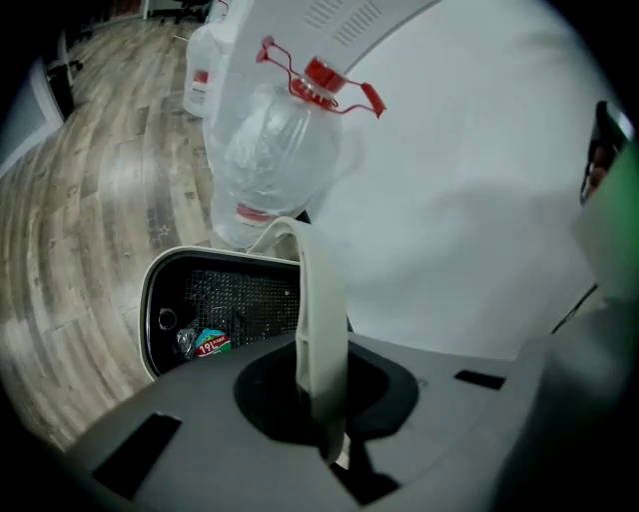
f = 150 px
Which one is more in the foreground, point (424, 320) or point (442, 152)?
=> Point (442, 152).
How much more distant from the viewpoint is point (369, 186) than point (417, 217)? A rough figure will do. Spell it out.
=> Seventy millimetres.
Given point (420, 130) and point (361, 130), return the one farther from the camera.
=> Point (361, 130).
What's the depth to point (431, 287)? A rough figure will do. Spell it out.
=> Two hundred eighty-five millimetres.
